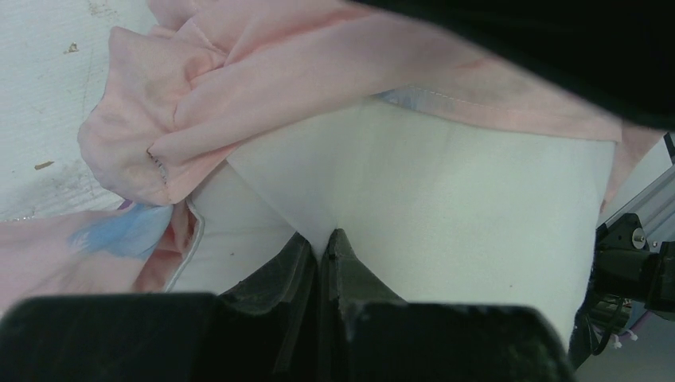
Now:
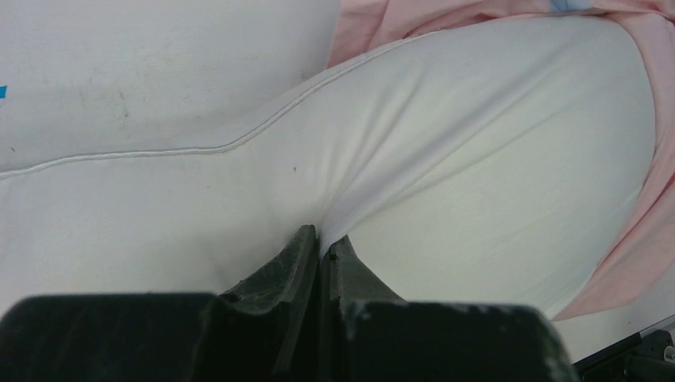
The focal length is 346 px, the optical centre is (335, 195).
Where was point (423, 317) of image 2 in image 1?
on the gripper
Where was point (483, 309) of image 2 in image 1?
on the gripper
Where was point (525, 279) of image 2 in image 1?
hidden
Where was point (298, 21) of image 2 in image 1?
out of view
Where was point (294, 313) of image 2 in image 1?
on the gripper
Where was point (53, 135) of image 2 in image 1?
out of view
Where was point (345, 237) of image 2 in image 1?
moved
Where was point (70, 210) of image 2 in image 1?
out of view
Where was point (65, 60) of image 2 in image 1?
out of view
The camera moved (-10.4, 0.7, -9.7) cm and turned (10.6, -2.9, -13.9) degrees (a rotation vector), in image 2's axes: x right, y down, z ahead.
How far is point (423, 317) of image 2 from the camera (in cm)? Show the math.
Same point in image 1: it moves with the camera, so can't triangulate
Depth by eye ≈ 3.3 cm
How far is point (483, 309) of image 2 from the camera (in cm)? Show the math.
Same point in image 1: it moves with the camera, so can't triangulate
Depth by eye ≈ 3.3 cm
